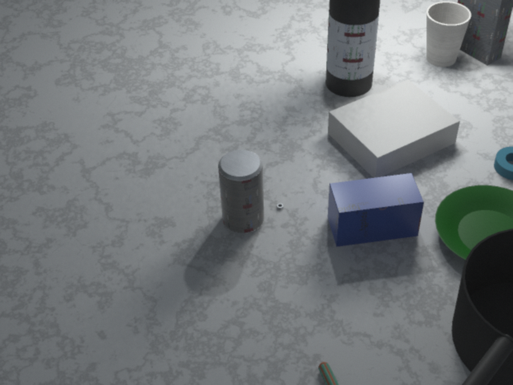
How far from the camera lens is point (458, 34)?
146.9 cm

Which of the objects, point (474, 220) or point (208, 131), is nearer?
point (474, 220)

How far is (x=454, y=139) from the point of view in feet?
4.463

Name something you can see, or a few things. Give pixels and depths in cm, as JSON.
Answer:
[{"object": "cup", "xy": [445, 35], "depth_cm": 146.6}, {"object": "can", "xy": [241, 191], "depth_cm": 116.3}]

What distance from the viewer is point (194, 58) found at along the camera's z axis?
1.565 meters

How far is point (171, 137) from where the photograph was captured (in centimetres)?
139.9

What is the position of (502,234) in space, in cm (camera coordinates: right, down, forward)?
(33.2, 5.7, 107.0)

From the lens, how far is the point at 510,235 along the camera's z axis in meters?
1.076

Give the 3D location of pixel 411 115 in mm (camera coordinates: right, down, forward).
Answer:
(264, -132, 1349)

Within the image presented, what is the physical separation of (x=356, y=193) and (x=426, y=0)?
2.274 ft

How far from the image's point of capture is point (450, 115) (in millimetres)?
1345

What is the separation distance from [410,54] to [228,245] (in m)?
0.602

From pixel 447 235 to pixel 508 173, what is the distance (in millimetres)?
183

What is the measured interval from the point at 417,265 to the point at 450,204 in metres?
0.128

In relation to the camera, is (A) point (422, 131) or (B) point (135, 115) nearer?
(A) point (422, 131)

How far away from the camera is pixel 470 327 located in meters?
1.005

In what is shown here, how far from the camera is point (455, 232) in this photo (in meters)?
1.215
